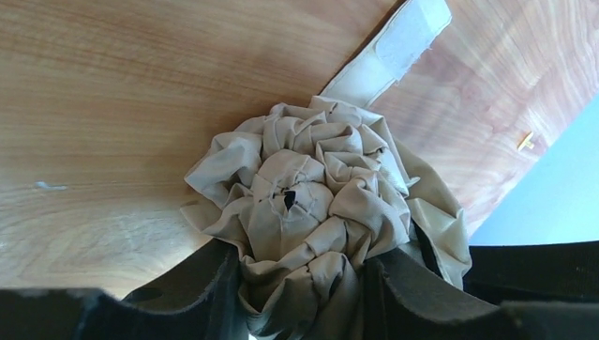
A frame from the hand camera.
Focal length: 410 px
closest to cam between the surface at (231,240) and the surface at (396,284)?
The surface at (396,284).
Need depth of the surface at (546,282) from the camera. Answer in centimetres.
14.0 cm.
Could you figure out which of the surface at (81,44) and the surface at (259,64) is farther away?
The surface at (259,64).
